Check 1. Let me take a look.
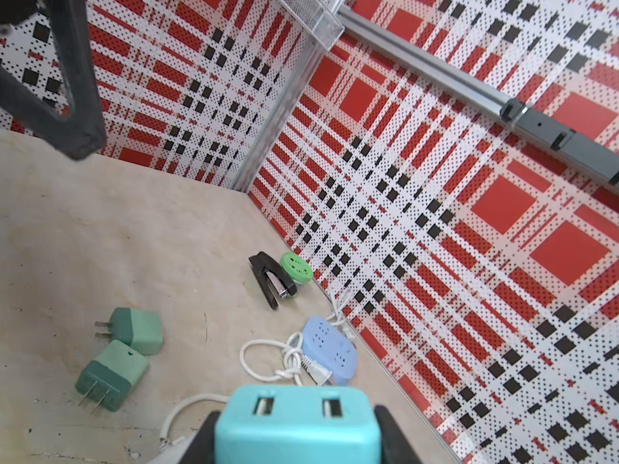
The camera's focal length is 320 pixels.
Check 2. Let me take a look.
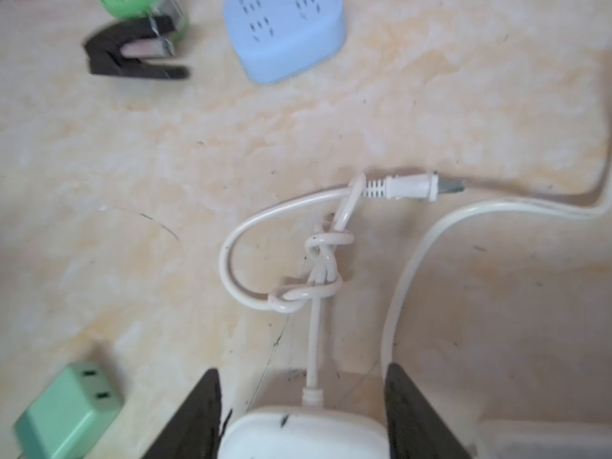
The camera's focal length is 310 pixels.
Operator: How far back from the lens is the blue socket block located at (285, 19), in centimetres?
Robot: 25
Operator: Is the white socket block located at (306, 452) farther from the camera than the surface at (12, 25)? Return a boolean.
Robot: False
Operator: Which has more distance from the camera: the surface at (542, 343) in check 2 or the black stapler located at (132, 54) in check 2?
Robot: black stapler located at (132, 54) in check 2
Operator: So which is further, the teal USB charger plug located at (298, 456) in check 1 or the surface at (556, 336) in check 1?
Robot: surface at (556, 336) in check 1
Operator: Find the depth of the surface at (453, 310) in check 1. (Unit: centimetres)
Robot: 61
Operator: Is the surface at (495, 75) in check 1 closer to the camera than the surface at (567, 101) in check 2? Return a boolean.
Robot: False
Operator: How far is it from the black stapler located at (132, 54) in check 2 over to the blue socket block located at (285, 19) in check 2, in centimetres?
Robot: 15
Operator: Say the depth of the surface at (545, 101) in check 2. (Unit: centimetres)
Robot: 21
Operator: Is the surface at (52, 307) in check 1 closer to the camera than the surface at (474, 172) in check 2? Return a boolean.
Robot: False
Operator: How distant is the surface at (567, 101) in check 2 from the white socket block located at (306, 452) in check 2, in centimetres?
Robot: 26
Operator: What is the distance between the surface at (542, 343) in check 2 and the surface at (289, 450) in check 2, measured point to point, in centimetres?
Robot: 14
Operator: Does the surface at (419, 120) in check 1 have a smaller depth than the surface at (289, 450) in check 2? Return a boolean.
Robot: False
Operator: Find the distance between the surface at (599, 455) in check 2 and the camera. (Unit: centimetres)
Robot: 13
